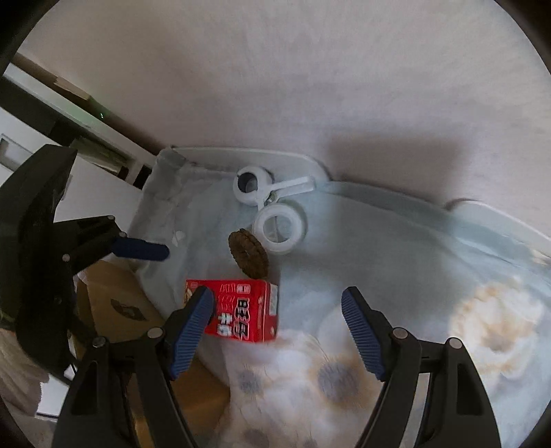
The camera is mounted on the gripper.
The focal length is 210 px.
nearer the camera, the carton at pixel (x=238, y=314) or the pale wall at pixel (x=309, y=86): the pale wall
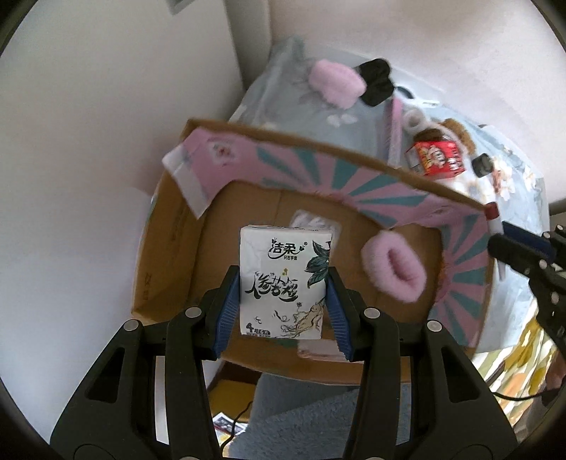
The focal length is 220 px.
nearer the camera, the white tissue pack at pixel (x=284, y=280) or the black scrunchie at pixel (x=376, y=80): the white tissue pack
